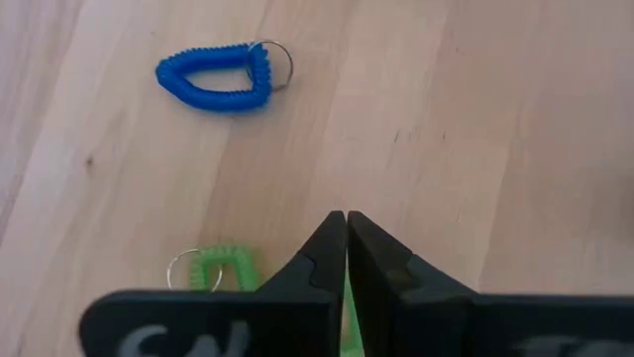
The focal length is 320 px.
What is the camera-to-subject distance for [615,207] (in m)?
0.16

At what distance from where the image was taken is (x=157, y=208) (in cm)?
16.0

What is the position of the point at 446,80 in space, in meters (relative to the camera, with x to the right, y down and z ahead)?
(0.068, -0.051, 0.167)

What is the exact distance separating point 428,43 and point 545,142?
0.08m

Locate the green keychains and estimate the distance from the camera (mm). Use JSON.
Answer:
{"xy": [213, 270], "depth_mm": 157}

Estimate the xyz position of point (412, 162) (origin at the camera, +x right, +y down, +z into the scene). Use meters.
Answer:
(0.049, -0.008, 0.164)

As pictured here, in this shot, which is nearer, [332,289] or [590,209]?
[332,289]

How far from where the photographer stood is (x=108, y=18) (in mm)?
167

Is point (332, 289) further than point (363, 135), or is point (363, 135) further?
point (363, 135)

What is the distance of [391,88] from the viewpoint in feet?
0.55

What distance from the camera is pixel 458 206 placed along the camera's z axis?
0.16 meters

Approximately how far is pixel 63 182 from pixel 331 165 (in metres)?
0.14

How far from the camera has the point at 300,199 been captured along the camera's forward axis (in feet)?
0.53

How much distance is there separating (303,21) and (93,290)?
0.17 metres

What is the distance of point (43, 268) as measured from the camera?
15.8cm

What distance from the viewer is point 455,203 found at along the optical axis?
16.2 centimetres

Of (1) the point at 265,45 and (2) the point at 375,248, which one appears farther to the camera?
(1) the point at 265,45

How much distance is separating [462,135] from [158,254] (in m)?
0.16
